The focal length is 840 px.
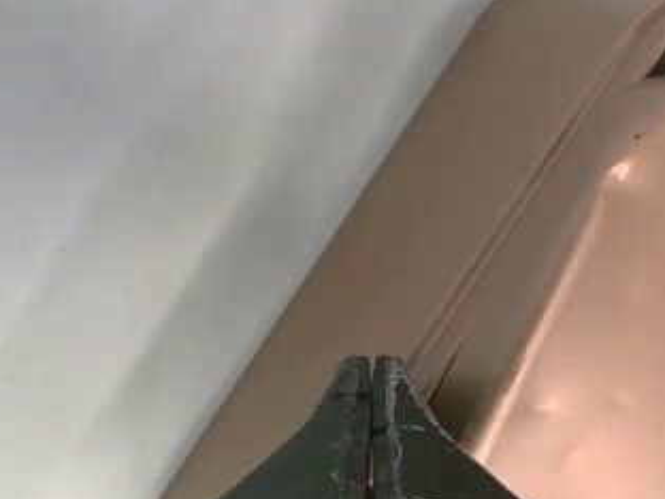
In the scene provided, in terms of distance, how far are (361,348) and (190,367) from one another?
0.052 metres

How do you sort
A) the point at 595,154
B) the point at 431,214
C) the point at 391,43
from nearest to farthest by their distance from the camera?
the point at 595,154, the point at 431,214, the point at 391,43

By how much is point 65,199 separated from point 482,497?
0.118 metres

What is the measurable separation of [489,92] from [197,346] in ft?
0.284

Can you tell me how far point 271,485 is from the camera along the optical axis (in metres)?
0.088

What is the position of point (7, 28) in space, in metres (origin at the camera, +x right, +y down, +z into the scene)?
(-0.060, -0.041, 0.159)

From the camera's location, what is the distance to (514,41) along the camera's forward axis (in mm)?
171

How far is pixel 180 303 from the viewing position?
18.9 centimetres

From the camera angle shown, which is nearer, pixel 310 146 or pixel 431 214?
pixel 431 214

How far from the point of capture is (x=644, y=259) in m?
0.140

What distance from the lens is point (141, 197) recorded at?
0.584ft

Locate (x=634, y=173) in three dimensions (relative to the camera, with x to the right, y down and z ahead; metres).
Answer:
(0.050, -0.012, 0.135)

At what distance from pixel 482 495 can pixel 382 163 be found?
12.1 cm

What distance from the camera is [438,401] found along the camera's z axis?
14.1cm

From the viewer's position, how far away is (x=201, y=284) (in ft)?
0.620

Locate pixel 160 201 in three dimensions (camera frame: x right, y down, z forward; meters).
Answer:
(-0.036, -0.010, 0.180)

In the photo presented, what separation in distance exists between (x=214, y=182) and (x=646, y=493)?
0.360 feet

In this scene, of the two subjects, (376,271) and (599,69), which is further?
(376,271)

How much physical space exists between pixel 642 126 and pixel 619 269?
0.079 feet

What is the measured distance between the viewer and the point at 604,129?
0.137m

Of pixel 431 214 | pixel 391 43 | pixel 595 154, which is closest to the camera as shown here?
pixel 595 154

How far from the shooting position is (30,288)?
0.575 ft

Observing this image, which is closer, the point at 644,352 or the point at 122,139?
the point at 644,352
